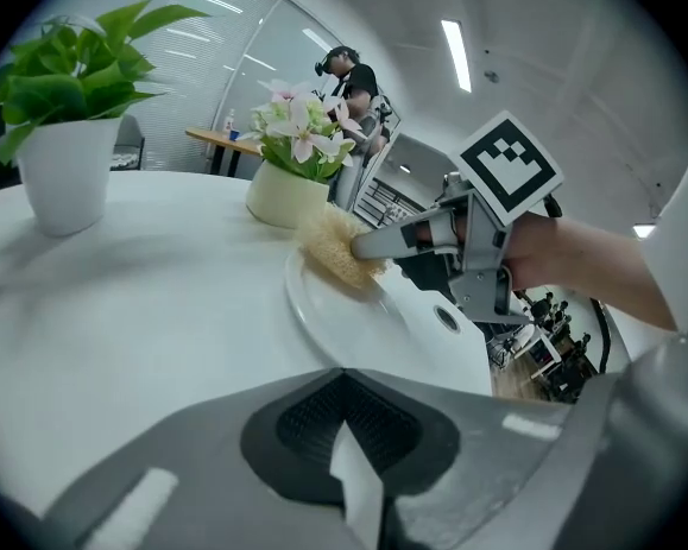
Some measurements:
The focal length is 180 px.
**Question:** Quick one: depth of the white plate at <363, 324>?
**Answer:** Estimated at 16.6 centimetres.

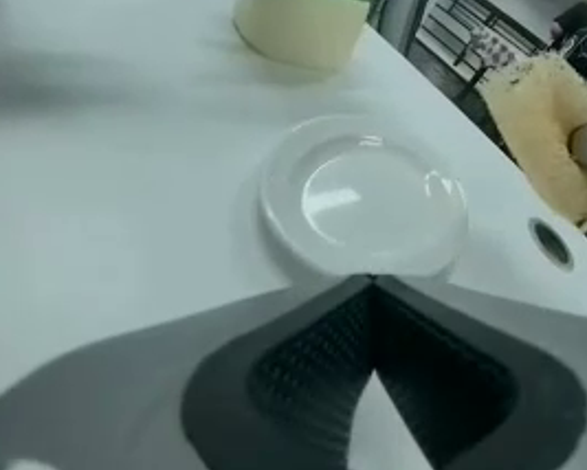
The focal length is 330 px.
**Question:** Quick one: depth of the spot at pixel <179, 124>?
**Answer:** Estimated at 17.8 centimetres.

